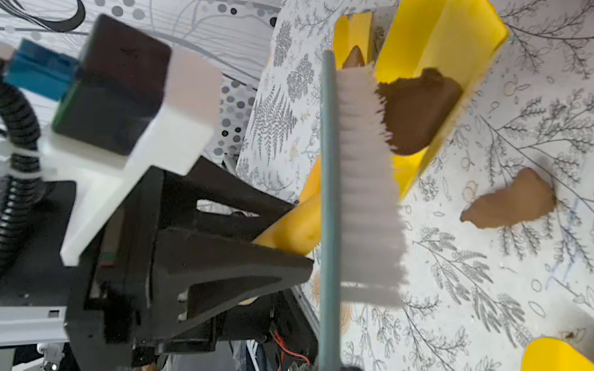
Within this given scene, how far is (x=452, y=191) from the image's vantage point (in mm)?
318

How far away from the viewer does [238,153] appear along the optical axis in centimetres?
80.7

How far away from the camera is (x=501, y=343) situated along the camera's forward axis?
10.78 inches

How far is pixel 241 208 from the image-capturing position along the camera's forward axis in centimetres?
24.4

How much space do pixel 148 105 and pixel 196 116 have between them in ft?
0.050

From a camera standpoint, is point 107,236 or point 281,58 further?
point 281,58

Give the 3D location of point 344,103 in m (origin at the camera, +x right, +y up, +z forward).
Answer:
(0.014, 0.023, 0.135)

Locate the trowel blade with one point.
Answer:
[446,23]

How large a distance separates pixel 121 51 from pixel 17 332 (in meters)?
0.378

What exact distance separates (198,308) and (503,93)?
0.217 meters

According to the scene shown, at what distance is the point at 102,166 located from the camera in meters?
0.163

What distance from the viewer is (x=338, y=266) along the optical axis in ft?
0.348

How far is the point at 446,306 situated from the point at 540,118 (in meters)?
0.131

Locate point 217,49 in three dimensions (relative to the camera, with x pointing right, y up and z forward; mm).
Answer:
(-122, 203, 720)

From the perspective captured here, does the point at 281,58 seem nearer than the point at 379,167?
No

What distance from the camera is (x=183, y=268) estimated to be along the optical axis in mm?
206

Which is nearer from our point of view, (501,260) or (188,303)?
(188,303)

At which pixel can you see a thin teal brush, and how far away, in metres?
[330, 175], 0.118 metres

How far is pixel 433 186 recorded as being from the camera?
334 millimetres
